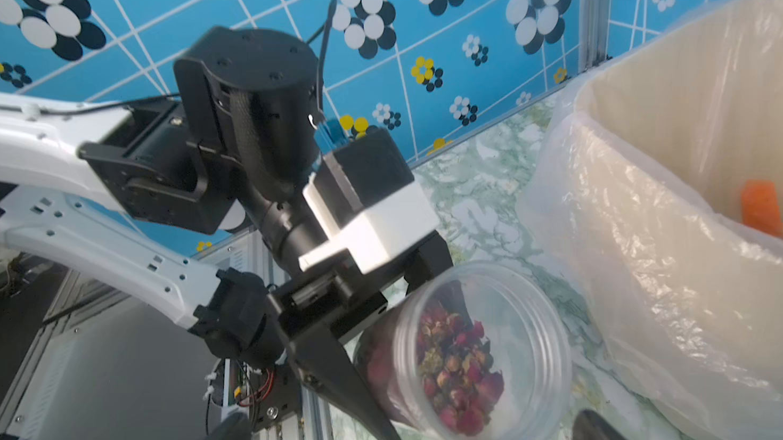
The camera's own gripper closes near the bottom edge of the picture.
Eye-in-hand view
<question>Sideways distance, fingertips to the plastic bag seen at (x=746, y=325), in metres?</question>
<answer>0.148 m to the right to line up with the plastic bag seen at (x=746, y=325).</answer>
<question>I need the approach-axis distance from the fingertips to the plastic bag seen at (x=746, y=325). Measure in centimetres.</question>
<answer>About 6.0 cm, forward only.</answer>
